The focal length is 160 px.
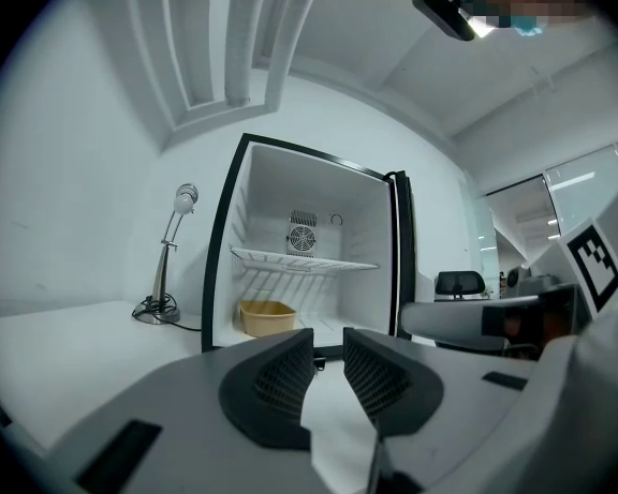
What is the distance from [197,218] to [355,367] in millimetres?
720

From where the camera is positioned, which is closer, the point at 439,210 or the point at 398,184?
the point at 398,184

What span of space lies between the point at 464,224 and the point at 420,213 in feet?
2.583

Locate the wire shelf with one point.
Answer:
[300,262]

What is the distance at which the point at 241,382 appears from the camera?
0.052m

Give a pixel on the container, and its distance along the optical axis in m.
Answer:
[267, 316], 0.295 m

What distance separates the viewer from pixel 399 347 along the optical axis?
0.212ft

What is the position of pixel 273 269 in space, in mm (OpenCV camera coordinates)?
(-113, 70, 498)

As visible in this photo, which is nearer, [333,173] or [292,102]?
[333,173]

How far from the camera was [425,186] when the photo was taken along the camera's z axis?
1.060 m

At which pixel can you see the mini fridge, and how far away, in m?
(269, 193), 0.513 m

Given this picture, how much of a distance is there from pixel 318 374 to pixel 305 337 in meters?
0.252

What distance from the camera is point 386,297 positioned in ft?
1.185

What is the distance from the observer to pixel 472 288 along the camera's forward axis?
749mm

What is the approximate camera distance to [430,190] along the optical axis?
1080mm

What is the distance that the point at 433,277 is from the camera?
0.903 meters

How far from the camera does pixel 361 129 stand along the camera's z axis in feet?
3.168

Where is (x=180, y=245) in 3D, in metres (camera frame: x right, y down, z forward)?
(-0.499, -0.007, 0.548)

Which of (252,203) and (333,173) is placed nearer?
(333,173)

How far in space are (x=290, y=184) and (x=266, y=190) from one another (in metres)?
0.083
